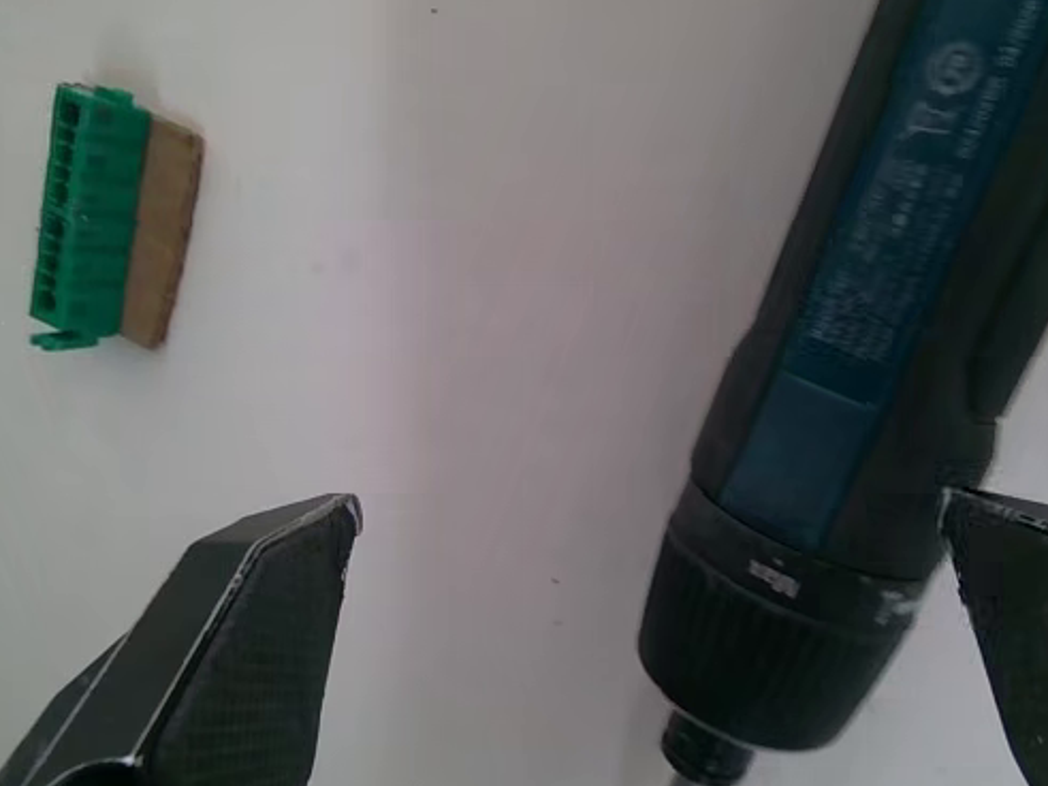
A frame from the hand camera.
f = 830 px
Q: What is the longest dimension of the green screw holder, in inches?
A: approximately 2.2 in
